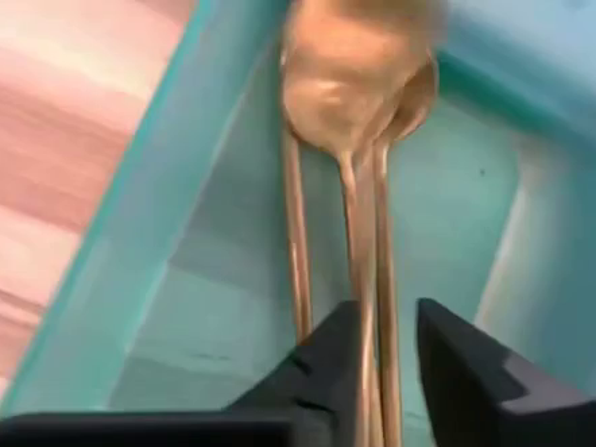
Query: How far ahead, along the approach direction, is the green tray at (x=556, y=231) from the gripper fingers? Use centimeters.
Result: Approximately 6.7 centimeters.
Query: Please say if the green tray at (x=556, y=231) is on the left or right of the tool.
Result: Right.
